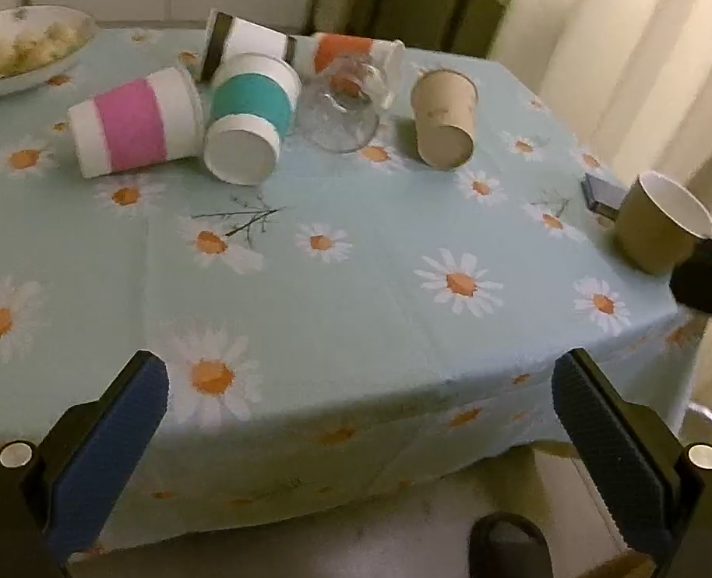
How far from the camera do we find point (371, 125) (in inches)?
17.09

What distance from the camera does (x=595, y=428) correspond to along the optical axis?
9.1 cm

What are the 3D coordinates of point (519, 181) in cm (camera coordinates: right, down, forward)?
(16.5, -10.5, 45.9)

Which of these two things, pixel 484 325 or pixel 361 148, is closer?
pixel 484 325

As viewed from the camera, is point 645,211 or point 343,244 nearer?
point 343,244

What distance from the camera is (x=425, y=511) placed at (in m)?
0.63

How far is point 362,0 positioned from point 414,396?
1333mm

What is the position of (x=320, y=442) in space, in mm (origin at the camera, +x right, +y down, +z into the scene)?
(-21, 94, 281)

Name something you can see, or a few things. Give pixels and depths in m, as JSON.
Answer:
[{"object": "pink-banded cup", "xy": [135, 121], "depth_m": 0.289}, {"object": "teal-banded cup", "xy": [248, 117], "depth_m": 0.314}, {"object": "tan paper cup", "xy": [442, 117], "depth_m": 0.402}]

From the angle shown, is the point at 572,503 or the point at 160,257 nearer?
the point at 160,257

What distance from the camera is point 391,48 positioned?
43.1 cm

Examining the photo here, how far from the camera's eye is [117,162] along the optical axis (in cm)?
29.9

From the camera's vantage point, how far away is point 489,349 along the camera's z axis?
30.6cm

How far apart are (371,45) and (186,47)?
0.730 feet

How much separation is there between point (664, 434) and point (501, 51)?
4.721 ft

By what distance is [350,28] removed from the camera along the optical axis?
133.9 cm

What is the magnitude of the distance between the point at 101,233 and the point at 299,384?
0.16 m

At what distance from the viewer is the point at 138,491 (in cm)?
26.5
